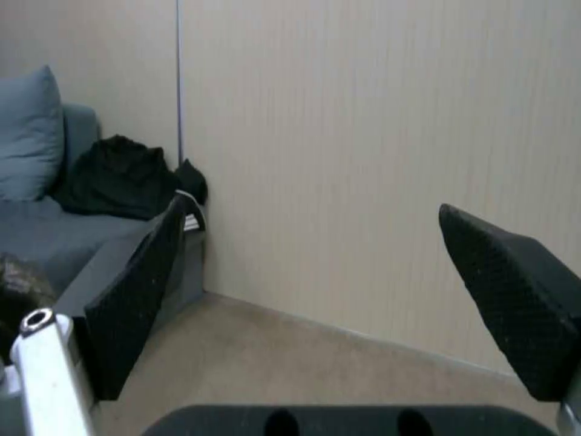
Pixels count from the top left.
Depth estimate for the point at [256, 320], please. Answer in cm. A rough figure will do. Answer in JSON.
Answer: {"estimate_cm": 104}
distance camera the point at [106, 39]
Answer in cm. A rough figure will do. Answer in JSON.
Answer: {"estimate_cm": 120}
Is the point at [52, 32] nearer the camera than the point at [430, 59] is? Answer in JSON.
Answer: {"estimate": false}
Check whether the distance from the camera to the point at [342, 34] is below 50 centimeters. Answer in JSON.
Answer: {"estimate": false}
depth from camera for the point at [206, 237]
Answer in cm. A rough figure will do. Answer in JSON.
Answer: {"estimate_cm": 116}
